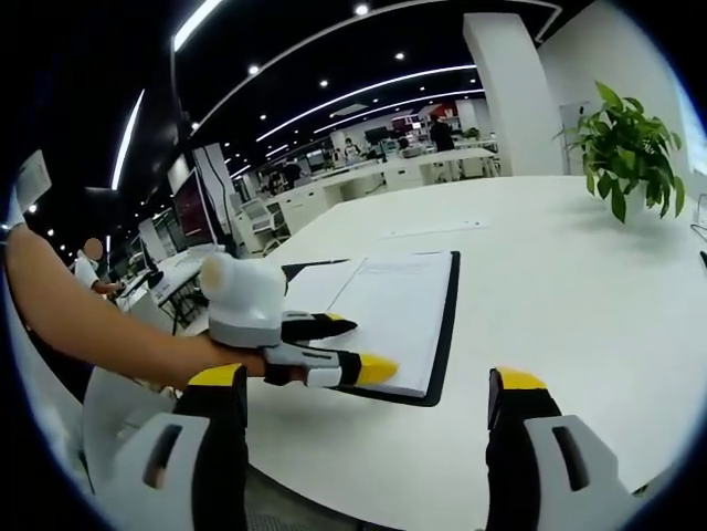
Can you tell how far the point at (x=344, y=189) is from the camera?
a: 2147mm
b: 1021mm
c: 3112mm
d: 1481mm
c
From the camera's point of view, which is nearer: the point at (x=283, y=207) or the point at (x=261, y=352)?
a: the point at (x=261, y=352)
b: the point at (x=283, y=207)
a
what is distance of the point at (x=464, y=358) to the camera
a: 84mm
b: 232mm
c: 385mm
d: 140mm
b
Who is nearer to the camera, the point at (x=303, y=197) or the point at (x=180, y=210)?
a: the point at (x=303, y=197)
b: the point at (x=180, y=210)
b
